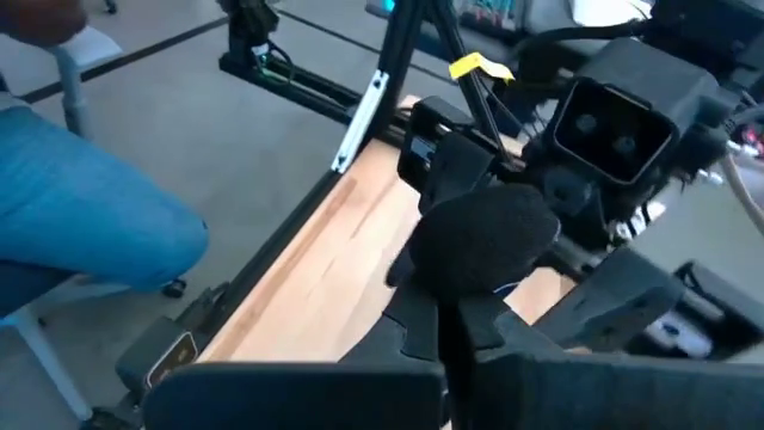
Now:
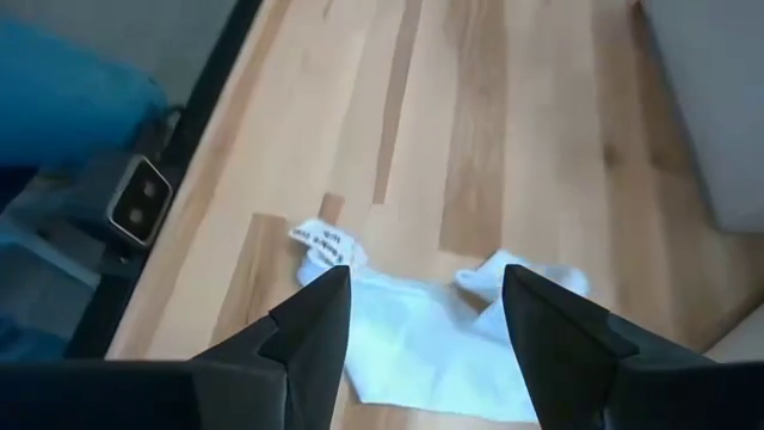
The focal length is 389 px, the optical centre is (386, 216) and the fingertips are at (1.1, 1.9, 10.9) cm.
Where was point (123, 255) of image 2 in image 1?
[137, 402]
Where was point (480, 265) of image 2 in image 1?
out of view
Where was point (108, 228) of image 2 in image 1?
[141, 384]
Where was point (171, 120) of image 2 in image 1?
[215, 297]
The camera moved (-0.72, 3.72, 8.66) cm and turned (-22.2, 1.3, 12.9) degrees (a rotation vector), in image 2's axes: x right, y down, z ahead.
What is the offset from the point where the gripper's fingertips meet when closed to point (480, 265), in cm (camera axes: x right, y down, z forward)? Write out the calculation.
Same point in image 1: out of view, so can't triangulate
Depth by eye ≈ 27.2 cm
Right of the camera = (x − centre x) × depth / focal length = (480 − 386) × 27.2 / 389 = 6.6 cm
Down from the camera = (y − centre y) × depth / focal length = (265 − 216) × 27.2 / 389 = 3.4 cm
From the fingertips = (right, down, depth) − fingertips = (6.6, 3.4, 27.2) − (1.1, 1.9, 10.9) = (5.5, 1.5, 16.3) cm
If I closed now, would that point be between the fingertips? no
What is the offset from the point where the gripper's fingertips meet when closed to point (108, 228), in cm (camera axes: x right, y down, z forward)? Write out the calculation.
Same point in image 1: (141, 384)
Lens distortion: small
Corrected for the turn = (141, 384) rotated by (22.2, -1.3, -12.9) degrees = (179, 271)
Parallax in x = 179 − 108 = 71 px
Pixels from centre = 179 − 386 = -207 px
Depth = (focal length × move right − pixels from centre × move ahead) / parallax = (389 × (-0.72) − (-207) × 8.66) / 71 = (-280.08 − (-1792.62)) / 71 = 1512.54 / 71 = 21.3 cm
Right of the camera ≈ -15.5 cm
Down from the camera ≈ 0.7 cm
From the fingertips = (right, down, depth) − fingertips = (-15.5, 0.7, 21.3) − (1.1, 1.9, 10.9) = (-16.6, -1.2, 10.4) cm
If I closed now, would that point be between the fingertips? no
